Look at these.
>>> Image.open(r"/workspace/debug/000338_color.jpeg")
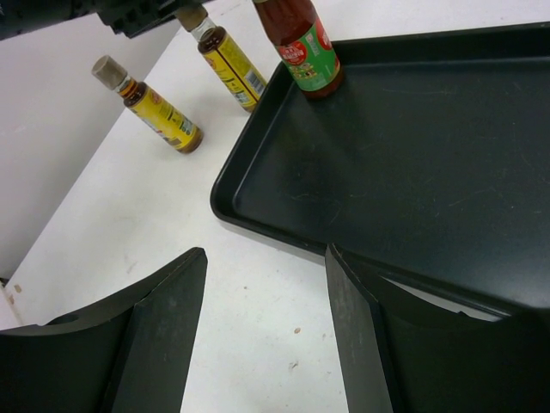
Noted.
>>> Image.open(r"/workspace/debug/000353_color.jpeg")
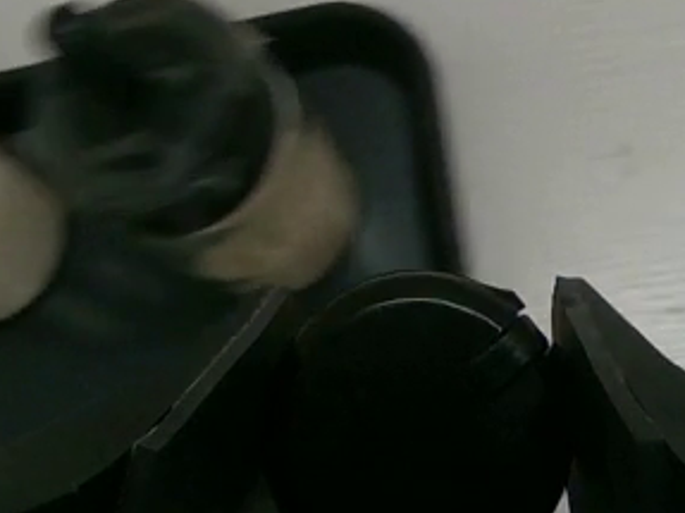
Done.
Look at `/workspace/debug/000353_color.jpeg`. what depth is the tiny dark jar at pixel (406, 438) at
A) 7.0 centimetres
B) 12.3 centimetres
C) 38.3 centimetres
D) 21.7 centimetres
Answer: B
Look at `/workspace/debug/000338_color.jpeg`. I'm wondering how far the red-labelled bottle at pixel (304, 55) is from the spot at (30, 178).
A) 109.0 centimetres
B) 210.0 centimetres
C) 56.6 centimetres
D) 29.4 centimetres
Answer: C
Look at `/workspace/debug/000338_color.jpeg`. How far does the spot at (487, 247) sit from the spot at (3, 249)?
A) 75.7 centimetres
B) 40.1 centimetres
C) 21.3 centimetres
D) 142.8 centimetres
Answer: A
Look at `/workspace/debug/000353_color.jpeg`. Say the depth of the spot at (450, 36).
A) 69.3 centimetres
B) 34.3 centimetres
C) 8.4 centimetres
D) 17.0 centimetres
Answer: B
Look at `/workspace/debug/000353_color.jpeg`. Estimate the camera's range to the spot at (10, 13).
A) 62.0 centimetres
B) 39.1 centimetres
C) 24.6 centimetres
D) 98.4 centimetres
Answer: B
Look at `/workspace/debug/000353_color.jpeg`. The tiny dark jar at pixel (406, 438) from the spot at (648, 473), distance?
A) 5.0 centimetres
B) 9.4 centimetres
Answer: A
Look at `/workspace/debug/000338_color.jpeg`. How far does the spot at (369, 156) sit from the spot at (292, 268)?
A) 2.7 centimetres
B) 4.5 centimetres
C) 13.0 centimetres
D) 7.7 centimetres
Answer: C
